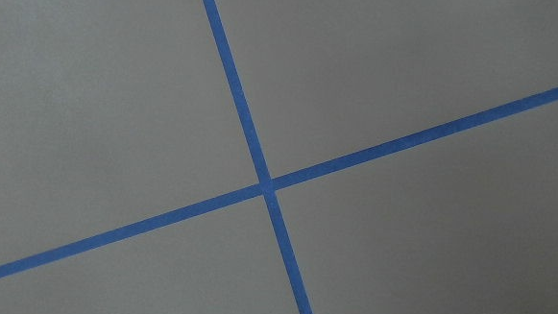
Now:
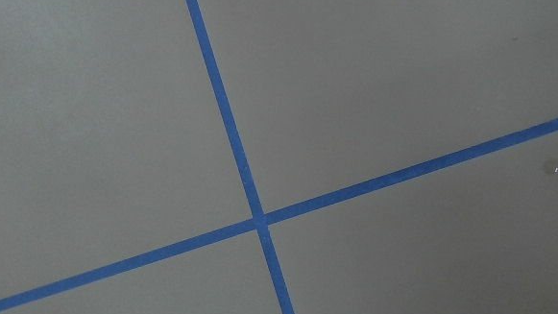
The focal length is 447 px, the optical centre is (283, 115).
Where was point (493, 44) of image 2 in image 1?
[513, 2]
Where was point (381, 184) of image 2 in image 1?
[394, 148]
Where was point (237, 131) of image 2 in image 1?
[243, 92]
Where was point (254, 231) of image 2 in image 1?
[261, 197]
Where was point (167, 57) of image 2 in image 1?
[169, 14]
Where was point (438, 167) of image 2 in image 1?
[454, 130]
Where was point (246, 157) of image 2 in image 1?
[252, 120]
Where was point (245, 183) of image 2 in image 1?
[251, 147]
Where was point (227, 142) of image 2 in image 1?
[232, 104]
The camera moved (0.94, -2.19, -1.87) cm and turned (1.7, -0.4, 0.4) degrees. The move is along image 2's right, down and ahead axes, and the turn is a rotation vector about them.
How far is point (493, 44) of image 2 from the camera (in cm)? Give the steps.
Same point in image 1: (513, 2)
Lens distortion: small
Without the rotation = (513, 2) rotated by (-1.7, 0.4, -0.4) degrees = (515, 14)
Parallax in y = 14 − 44 = -30 px
Pixels from centre = 14 − 115 = -101 px
Depth = (focal length × move down − pixels from centre × move ahead) ÷ parallax = (447 × (-2.19) − (-101) × (-1.87)) ÷ (-30) = (-978.93 − 188.87) ÷ (-30) = -1167.8 ÷ (-30) = 38.9 cm
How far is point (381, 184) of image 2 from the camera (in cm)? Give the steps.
Same point in image 1: (394, 148)
Lens distortion: small
Without the rotation = (394, 148) rotated by (-1.7, 0.4, -0.4) degrees = (398, 161)
Parallax in y = 161 − 184 = -23 px
Pixels from centre = 161 − 115 = 46 px
Depth = (focal length × move down − pixels from centre × move ahead) ÷ parallax = (447 × (-2.19) − 46 × (-1.87)) ÷ (-23) = (-978.93 − (-86.02)) ÷ (-23) = -892.91 ÷ (-23) = 38.8 cm
